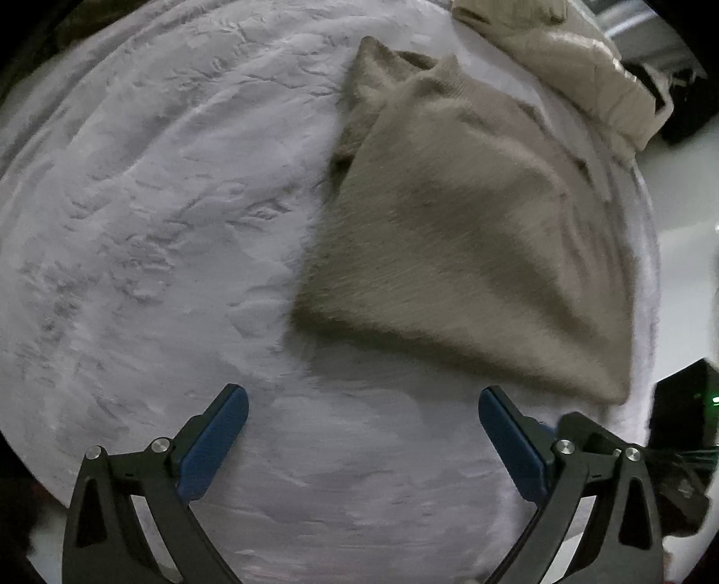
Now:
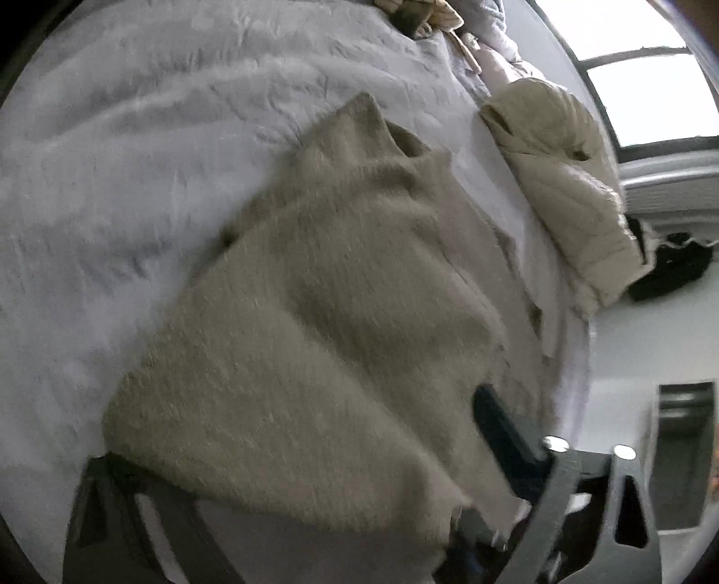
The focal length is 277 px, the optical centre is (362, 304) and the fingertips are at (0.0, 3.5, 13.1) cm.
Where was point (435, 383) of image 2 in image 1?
[526, 224]
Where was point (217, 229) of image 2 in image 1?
[328, 161]
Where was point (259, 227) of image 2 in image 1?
[361, 147]
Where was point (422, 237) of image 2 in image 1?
[468, 121]
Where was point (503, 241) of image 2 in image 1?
[528, 111]
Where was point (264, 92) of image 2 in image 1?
[295, 64]
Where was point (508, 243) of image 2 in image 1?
[533, 111]
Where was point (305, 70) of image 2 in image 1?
[310, 38]
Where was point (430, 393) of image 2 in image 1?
[526, 232]
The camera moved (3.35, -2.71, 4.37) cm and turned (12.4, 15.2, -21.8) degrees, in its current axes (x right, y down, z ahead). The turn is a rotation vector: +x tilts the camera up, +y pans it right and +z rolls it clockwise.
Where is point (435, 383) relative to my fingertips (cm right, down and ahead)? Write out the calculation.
In image 1: (526, 224)
Lens distortion: too large to triangulate
Depth by eye ≈ 16.5 cm
Right of the camera ≈ 4.6 cm
Down from the camera ≈ 5.0 cm
Offset = (right, down, depth) - fingertips = (4.6, 5.0, 16.5) - (0.0, 3.5, 13.1) = (4.6, 1.5, 3.4) cm
Is that point where the fingertips would close? no
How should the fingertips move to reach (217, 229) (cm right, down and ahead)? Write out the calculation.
In image 1: (328, 161)
Lens distortion: too large to triangulate
Depth by eye ≈ 11.1 cm
Right of the camera ≈ -6.6 cm
Down from the camera ≈ -3.4 cm
Offset = (right, down, depth) - fingertips = (-6.6, -3.4, 11.1) - (0.0, 3.5, 13.1) = (-6.6, -6.9, -2.0) cm
Is that point where the fingertips would close? no
